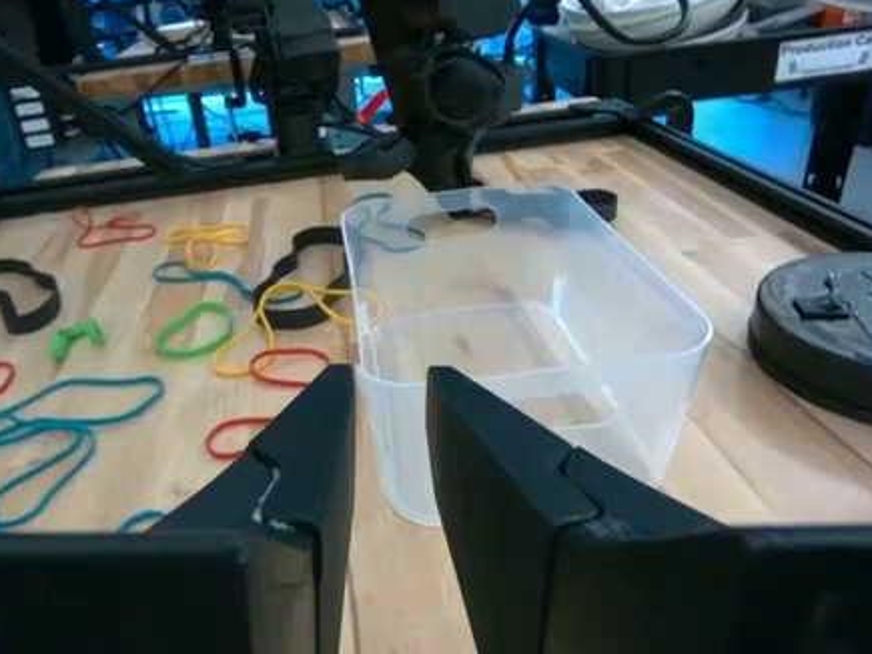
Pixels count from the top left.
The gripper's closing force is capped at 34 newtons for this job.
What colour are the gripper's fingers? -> Black
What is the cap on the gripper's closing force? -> 34 newtons
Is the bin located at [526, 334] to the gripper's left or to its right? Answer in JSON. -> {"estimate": "right"}
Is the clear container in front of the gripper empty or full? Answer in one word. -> Empty
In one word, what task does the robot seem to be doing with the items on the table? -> Sorting
